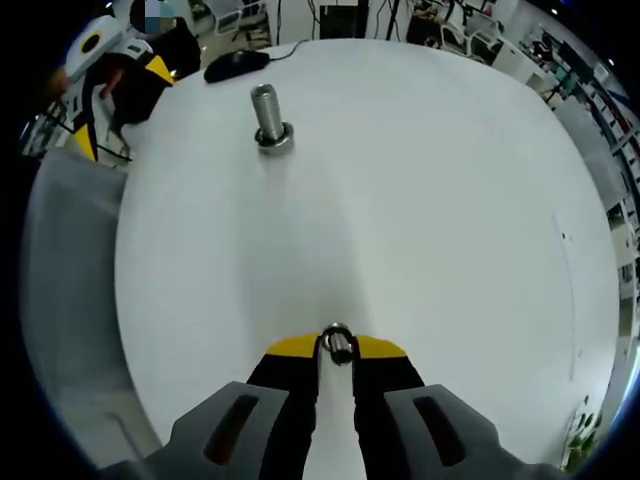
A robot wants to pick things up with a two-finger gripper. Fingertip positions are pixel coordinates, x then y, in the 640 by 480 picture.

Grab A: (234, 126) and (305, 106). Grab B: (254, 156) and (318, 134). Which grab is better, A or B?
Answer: A

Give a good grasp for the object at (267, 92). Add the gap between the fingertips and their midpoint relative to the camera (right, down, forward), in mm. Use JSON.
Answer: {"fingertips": [[231, 128], [309, 111]], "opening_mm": 67, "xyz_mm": [-47, -103, 148]}

